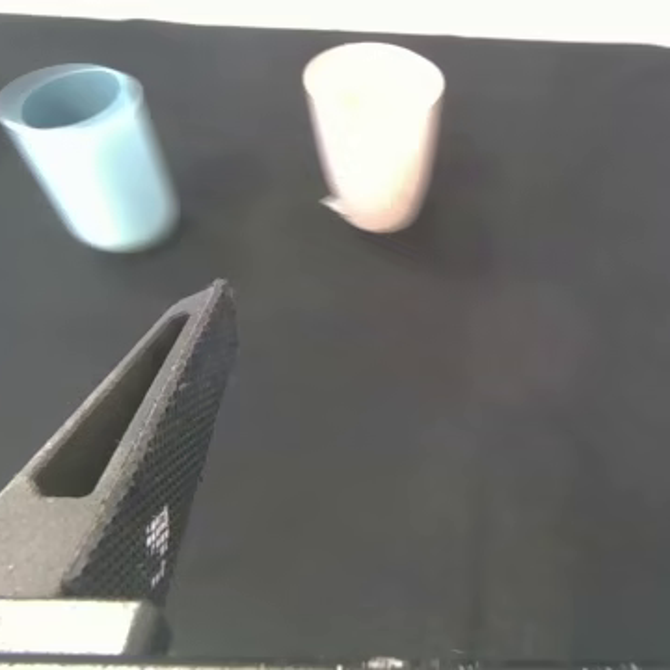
1. Exceeds 5.7 inches in width: the teal-green cup seen at 90,157? Answer yes or no.
No
2. What's the length of the vector from the cream-beige cup seen at 373,136 to the teal-green cup seen at 90,157, in inches? Just the number.
7
3. Find the depth of the cream-beige cup seen at 373,136. Give it in inches. Just the number.
14
